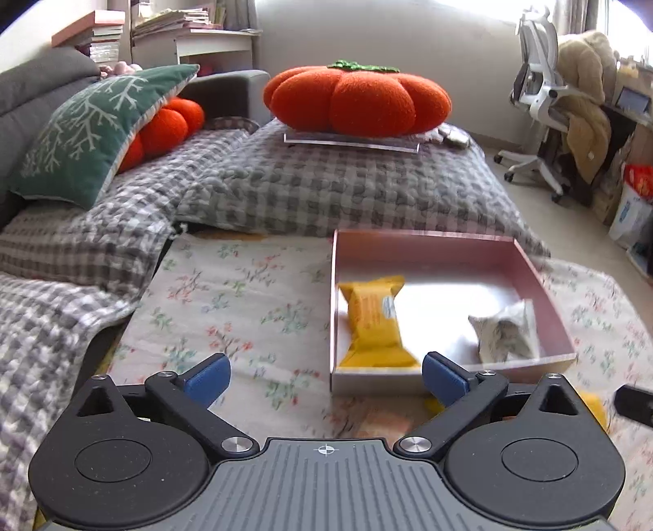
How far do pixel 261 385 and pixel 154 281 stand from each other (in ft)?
0.650

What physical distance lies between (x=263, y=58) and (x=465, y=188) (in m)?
1.989

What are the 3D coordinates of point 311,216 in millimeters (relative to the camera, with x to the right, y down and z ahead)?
(-23, -93, 422)

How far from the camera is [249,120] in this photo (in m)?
0.681

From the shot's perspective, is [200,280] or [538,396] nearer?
[538,396]

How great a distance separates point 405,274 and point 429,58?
2.043 m

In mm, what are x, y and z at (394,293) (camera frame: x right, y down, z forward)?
(69, 11, 310)

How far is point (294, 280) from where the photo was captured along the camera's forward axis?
14.34 inches

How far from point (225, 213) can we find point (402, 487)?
1.408 ft

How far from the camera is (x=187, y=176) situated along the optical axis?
0.467 m

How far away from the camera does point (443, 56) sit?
1.565 meters

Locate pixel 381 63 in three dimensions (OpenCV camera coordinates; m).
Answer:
(0.366, -1.484, 1.661)

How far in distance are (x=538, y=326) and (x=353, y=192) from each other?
0.984 ft

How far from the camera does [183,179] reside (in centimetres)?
45.8

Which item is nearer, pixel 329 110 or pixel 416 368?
pixel 416 368

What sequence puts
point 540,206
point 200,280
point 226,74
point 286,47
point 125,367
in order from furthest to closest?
1. point 286,47
2. point 540,206
3. point 226,74
4. point 200,280
5. point 125,367

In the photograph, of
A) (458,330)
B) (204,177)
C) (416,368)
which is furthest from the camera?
(204,177)

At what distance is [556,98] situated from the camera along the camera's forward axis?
0.989 m

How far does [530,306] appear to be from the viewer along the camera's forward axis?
0.885ft

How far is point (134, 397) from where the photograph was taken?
79 millimetres

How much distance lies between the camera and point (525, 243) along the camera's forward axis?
0.395 meters

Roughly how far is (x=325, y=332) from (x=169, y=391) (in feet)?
0.776
